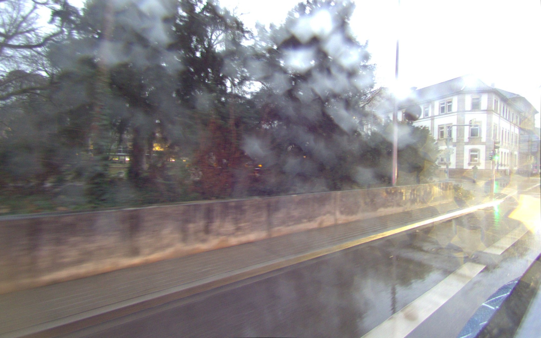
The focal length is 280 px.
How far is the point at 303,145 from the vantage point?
371 inches

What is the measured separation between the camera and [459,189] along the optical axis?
12549mm

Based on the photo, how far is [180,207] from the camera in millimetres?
5963

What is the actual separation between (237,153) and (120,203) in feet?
10.3

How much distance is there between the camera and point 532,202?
1273 cm

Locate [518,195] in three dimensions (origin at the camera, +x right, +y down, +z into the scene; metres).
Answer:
(14.45, 1.62, 16.03)

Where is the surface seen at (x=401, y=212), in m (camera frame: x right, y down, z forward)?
(4.25, 1.41, 8.79)

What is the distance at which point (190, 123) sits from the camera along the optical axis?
7544 millimetres

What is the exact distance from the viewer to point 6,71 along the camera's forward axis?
603cm

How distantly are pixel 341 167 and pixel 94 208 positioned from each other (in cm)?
723

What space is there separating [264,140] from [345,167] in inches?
138

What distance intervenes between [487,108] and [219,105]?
46.5 meters

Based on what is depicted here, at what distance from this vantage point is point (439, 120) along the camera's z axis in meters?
45.1

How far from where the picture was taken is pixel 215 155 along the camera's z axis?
21.4 ft

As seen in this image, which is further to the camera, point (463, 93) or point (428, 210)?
point (463, 93)

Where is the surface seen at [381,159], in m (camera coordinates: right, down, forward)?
(5.07, -0.29, 12.34)

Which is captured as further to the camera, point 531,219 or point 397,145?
point 397,145

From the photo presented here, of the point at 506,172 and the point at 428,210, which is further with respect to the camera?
the point at 506,172

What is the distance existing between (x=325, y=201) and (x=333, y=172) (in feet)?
10.2

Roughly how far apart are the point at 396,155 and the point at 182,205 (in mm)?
7812

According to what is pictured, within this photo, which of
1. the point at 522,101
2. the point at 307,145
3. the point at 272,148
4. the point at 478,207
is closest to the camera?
the point at 272,148

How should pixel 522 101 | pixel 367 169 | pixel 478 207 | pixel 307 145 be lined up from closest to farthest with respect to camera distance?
pixel 307 145, pixel 478 207, pixel 367 169, pixel 522 101

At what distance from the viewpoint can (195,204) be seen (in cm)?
641
